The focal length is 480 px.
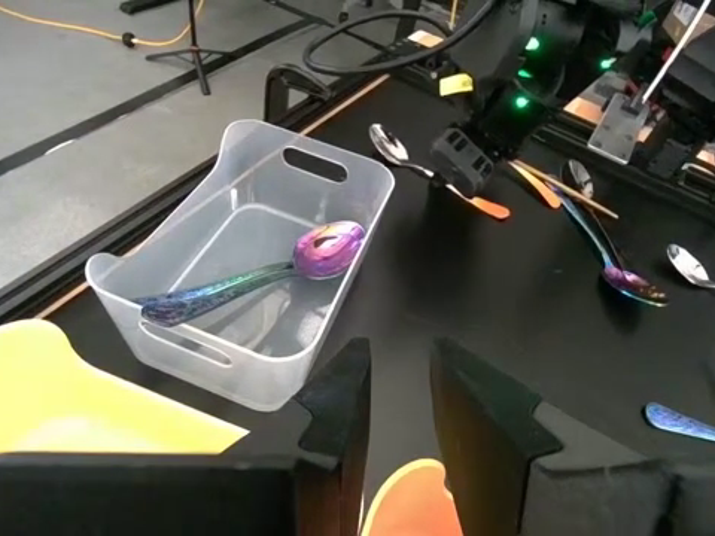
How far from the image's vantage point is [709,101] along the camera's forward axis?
1.574 feet

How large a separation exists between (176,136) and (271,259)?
1647 millimetres

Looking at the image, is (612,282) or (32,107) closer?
(612,282)

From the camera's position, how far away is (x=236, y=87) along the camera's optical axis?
2.146 metres

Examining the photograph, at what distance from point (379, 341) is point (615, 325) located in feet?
0.709

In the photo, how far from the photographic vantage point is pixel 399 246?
0.438 metres

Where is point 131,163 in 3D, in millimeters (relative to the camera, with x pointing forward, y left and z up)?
(1694, 798, 371)

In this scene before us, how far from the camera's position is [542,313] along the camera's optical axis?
1.359 feet

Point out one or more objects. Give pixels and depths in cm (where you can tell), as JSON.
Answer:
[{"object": "purple iridescent spoon", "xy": [304, 256], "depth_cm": 37.2}, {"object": "clear bin", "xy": [222, 250]}]

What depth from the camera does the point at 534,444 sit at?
2.39 inches

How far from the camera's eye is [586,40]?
0.328 m

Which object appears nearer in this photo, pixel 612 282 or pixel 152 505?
pixel 152 505

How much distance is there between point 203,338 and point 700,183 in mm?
603

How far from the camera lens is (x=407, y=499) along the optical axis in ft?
0.765

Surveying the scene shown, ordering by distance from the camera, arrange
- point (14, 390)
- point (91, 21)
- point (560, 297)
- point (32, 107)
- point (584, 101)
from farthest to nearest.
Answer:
point (91, 21), point (32, 107), point (584, 101), point (560, 297), point (14, 390)

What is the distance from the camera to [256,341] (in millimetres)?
346

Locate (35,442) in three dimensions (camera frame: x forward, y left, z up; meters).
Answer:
(0.267, 0.182, -0.099)

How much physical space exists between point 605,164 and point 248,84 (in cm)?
192.4
